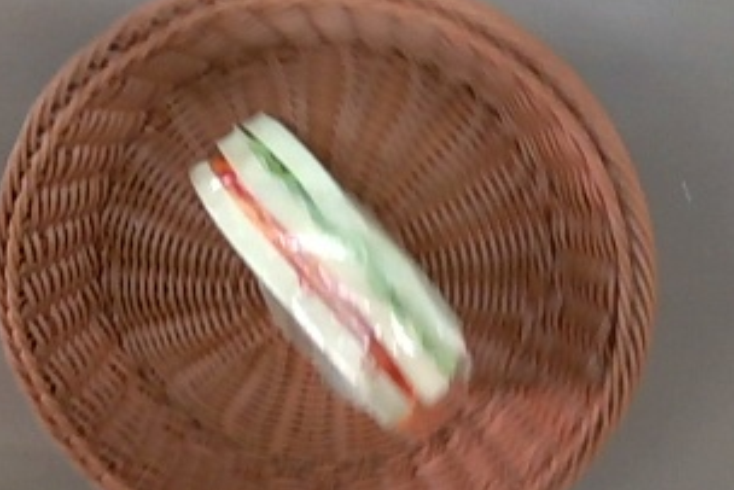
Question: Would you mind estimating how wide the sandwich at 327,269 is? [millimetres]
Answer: That'd be about 55mm.

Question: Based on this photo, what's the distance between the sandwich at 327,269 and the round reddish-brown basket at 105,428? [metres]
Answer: approx 0.161m

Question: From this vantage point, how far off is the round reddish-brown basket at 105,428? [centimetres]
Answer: Around 46.0cm.

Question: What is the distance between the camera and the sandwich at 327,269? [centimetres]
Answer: Around 37.5cm.

